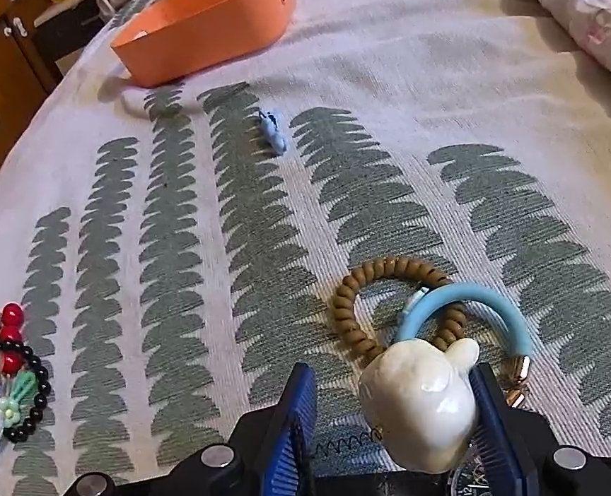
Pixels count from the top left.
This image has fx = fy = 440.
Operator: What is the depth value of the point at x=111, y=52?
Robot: 55.0 cm
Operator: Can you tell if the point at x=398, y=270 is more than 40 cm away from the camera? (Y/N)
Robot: N
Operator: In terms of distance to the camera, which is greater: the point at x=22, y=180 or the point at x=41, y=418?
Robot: The point at x=22, y=180
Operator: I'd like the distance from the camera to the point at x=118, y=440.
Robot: 20.2 cm
